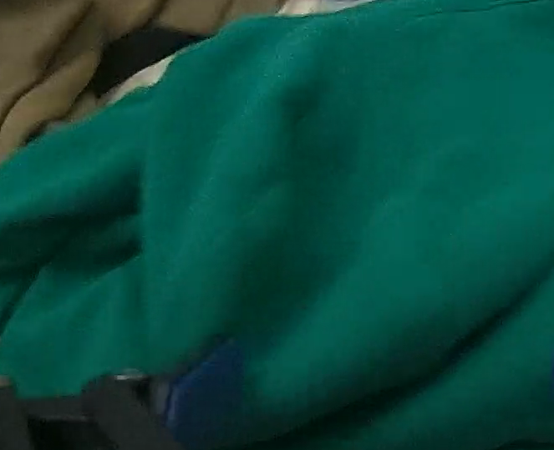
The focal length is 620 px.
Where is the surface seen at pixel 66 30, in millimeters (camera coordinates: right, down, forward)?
(-206, -180, 544)

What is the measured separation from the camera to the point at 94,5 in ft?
1.86

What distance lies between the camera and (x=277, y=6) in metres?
0.60

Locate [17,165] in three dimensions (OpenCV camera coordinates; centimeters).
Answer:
(-17.8, -3.8, 39.2)

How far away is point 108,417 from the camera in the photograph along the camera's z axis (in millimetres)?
85

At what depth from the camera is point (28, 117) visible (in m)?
0.49

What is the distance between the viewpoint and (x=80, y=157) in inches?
14.77

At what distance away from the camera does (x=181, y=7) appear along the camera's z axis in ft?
2.04

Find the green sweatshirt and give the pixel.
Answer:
(430, 179)

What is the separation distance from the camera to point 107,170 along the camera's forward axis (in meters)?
0.35

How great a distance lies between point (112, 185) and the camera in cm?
34.3
